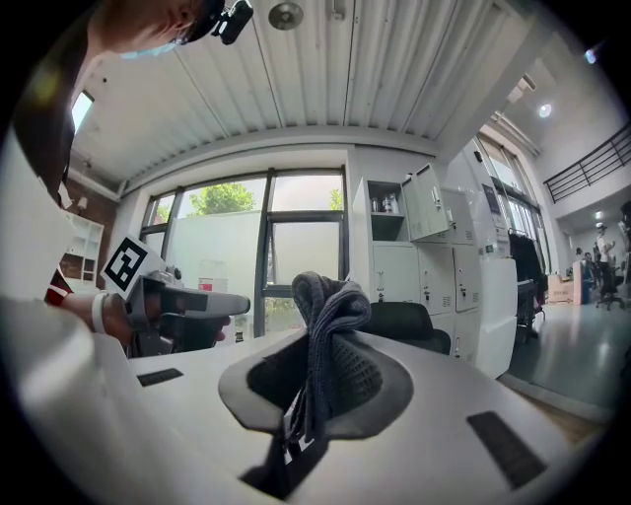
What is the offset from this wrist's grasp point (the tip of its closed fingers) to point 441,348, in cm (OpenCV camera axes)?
(57.4, 38.6, 40.8)

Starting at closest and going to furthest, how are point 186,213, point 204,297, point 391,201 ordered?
1. point 204,297
2. point 391,201
3. point 186,213

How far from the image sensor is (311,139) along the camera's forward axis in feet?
4.963

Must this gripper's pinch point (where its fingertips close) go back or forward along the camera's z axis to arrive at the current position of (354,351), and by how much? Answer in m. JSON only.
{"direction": "back", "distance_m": 0.032}

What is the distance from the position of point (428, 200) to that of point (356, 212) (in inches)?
22.37

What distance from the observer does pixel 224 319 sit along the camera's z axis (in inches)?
6.09

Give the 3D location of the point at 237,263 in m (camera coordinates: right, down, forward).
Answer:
(-0.991, 0.110, 1.667)

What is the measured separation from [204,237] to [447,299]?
8.688 feet

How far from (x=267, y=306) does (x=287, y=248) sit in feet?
2.335

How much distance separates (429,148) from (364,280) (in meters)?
2.003

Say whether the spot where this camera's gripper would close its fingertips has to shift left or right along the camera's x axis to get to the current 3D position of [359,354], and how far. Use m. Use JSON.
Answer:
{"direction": "right", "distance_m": 0.028}

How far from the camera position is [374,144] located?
1.538 m

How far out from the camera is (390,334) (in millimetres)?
658

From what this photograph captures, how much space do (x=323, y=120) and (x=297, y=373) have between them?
7.094 ft

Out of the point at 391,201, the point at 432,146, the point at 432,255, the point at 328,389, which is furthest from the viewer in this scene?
the point at 432,146

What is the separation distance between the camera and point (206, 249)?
1723mm

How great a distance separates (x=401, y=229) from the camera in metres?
0.996

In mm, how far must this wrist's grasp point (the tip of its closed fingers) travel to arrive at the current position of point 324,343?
18

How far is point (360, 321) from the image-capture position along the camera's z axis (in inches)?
3.60

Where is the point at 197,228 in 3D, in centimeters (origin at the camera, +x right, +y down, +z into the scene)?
(-174.6, -37.8, 178.4)

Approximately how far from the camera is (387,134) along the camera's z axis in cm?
147.3

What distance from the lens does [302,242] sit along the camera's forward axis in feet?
5.767

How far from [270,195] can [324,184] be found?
713 mm

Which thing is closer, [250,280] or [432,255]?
[432,255]

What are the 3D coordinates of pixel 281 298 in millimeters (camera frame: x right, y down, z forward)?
(-424, 487, 1606)

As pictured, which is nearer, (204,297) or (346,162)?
(204,297)
